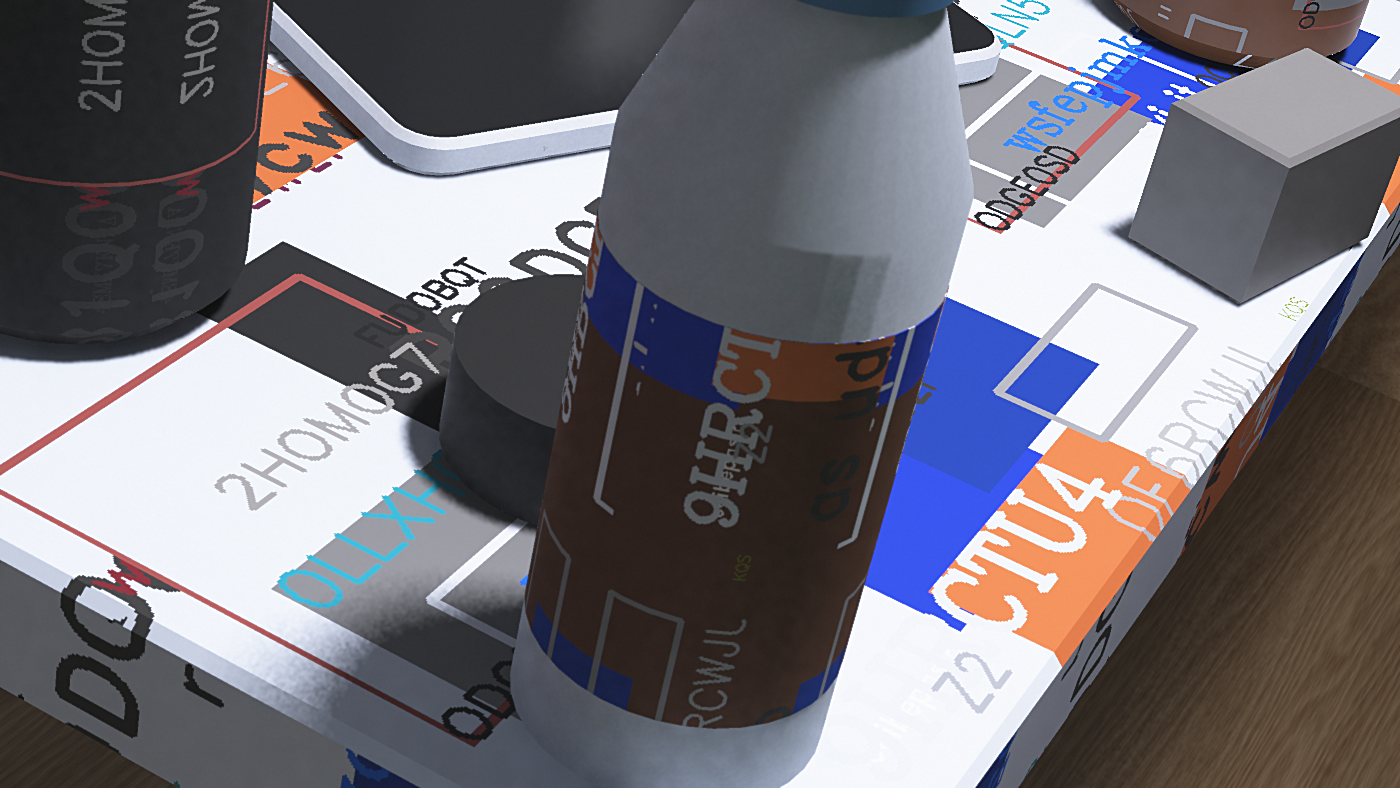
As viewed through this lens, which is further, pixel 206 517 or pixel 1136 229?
pixel 1136 229

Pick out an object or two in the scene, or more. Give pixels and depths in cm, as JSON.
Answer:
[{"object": "block", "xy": [1269, 173], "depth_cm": 49.3}]

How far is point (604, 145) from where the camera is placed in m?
0.51

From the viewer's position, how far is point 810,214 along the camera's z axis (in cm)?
30.9

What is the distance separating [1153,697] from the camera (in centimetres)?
152.7

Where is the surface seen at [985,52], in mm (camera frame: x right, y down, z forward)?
(62, -74, 563)

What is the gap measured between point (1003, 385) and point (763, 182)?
167 mm

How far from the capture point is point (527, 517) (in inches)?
16.04

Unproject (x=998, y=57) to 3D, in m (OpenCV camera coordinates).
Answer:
(0.065, -0.074, 0.568)

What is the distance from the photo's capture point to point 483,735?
1.201 feet

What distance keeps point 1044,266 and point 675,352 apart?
19.8 cm

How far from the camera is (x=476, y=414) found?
0.41 m

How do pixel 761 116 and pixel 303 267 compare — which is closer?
pixel 761 116

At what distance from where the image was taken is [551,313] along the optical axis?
1.390 ft

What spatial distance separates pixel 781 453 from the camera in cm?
32.7

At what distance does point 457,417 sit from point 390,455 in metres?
0.01

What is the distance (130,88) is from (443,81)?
118 millimetres

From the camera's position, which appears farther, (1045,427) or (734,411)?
(1045,427)
